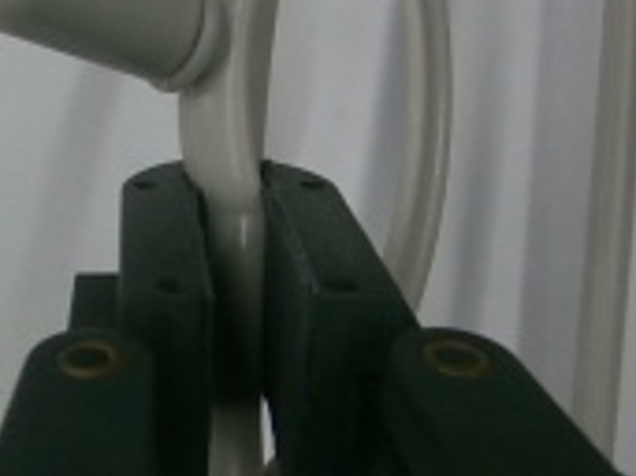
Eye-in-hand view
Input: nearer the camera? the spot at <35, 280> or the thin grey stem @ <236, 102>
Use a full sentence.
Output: For the spot at <35, 280> versus the thin grey stem @ <236, 102>, closer to the camera is the thin grey stem @ <236, 102>.
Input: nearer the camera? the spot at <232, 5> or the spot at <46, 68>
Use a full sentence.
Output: For the spot at <232, 5> versus the spot at <46, 68>, closer to the camera is the spot at <232, 5>.
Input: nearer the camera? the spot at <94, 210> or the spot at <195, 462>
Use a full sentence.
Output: For the spot at <94, 210> versus the spot at <195, 462>, closer to the camera is the spot at <195, 462>.
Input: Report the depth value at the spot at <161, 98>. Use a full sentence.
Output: The spot at <161, 98> sits 190 mm from the camera.
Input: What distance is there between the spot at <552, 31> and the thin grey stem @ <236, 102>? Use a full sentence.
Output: The straight-line distance between the spot at <552, 31> and the thin grey stem @ <236, 102> is 122 mm.
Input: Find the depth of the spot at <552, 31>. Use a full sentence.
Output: As far as I can tell, the spot at <552, 31> is 188 mm from the camera.
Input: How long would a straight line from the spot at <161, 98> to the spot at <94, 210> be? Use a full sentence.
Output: The distance separating the spot at <161, 98> and the spot at <94, 210> is roughly 31 mm.
